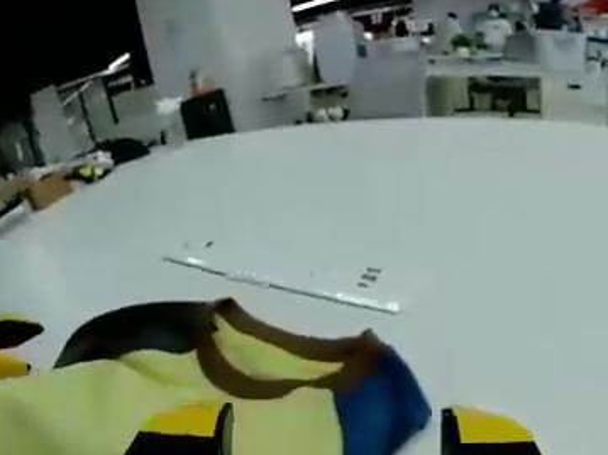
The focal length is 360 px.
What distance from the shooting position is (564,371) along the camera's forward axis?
0.153 m

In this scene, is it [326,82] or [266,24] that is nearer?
[326,82]

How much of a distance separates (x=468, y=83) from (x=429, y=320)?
13.777 ft

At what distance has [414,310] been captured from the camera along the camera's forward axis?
0.237 metres

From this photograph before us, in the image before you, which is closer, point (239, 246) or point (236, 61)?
point (239, 246)

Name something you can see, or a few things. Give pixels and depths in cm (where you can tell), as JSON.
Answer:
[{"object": "template", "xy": [293, 281], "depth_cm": 30.3}, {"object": "garment", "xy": [158, 400]}]

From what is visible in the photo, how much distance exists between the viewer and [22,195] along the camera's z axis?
1.002 meters

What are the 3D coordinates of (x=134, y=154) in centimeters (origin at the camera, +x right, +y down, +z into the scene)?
(-65.8, -28.5, 126.6)

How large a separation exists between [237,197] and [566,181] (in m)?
0.458

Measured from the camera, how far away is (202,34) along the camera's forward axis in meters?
2.490

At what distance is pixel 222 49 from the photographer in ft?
8.084

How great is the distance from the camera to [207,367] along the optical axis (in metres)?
0.224

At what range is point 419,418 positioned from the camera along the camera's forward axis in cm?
15.4

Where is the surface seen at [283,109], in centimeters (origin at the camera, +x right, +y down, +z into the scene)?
(-17.8, -99.2, 289.7)

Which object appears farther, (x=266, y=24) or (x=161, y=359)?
(x=266, y=24)

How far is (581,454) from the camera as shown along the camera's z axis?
107mm

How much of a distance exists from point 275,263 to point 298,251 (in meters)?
0.027

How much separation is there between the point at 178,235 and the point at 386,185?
280 millimetres
